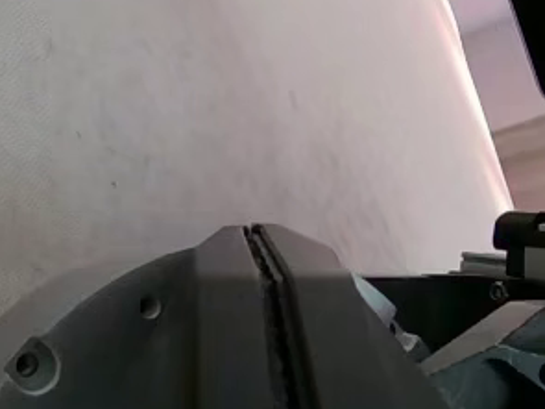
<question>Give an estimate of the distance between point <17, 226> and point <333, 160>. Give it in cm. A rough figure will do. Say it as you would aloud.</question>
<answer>Eighteen centimetres.</answer>
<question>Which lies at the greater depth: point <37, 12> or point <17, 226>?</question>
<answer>Point <37, 12>.</answer>
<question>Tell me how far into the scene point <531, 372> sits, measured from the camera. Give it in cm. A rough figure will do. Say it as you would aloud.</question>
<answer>Twelve centimetres.</answer>
